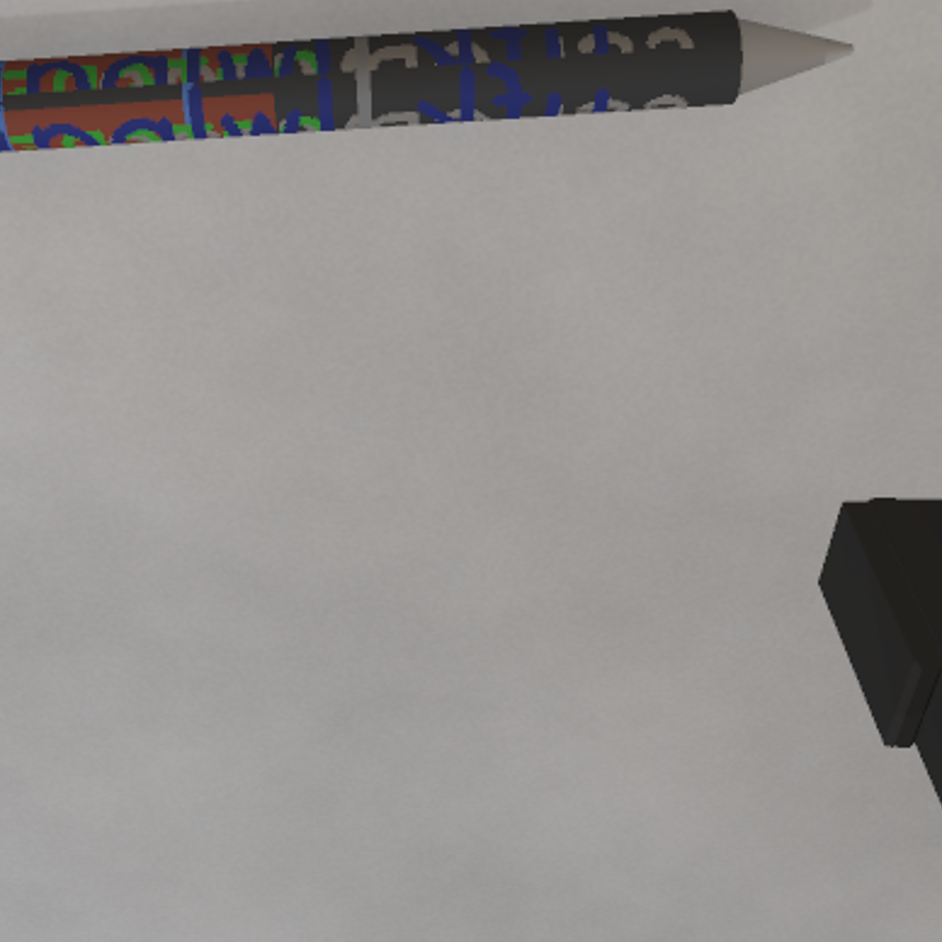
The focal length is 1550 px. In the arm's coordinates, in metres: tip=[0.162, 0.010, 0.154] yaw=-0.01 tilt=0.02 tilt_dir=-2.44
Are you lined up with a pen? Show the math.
Pen: at (307, 86)
Going straight down, the gripper lands at: (359, 176)
Offset right in the picture ≈ -0.006 m
Offset up in the picture ≈ 0.015 m
Picture right, in the arm's axes = (cos(yaw), sin(yaw)) = (cos(-0.01), sin(-0.01)) = (1.000, -0.010)
Picture up, in the arm's axes = (-sin(yaw), cos(yaw)) = (0.010, 1.000)
Move = offset right · picture right + offset up · picture up = -0.006 · (1.000, -0.010) + 0.015 · (0.010, 1.000) = (-0.006, 0.015) m
Goal = tip + move = (0.162, 0.010) + (-0.006, 0.015) = (0.156, 0.025) m
Distance to move = √((-0.006)² + 0.015²) = 0.016 m
Lined up (within 0.02 m)? 0.016 < 0.02, so yes
